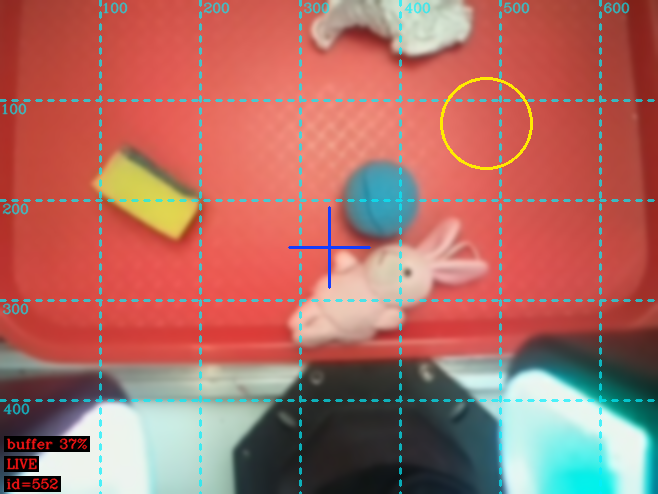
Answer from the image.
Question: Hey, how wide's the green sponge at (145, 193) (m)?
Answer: 0.030

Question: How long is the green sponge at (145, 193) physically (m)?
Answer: 0.055

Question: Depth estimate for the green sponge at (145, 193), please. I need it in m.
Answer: 0.256

